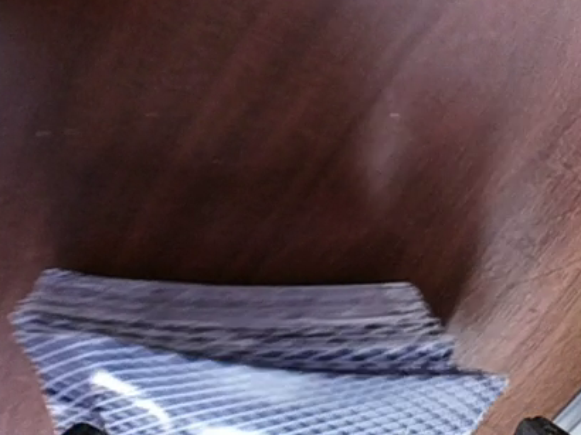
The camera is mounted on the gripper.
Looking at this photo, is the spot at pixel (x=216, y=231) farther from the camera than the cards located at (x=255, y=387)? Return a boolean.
True
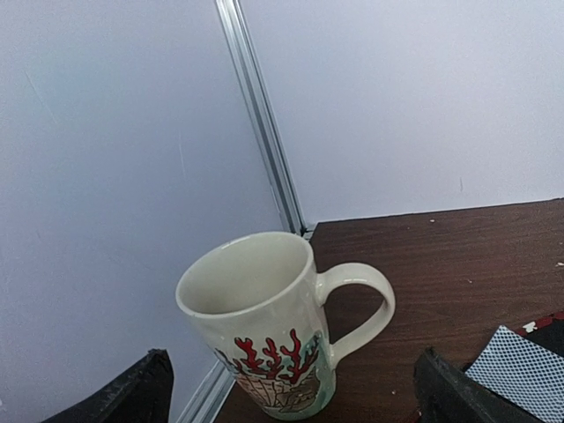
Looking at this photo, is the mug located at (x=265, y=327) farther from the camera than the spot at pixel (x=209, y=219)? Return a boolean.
False
